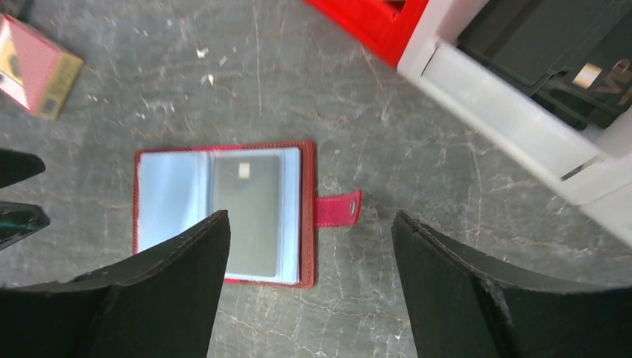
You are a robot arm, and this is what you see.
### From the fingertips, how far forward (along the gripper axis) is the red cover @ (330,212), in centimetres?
4.3 centimetres

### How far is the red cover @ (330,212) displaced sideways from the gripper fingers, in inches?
0.5 inches to the right

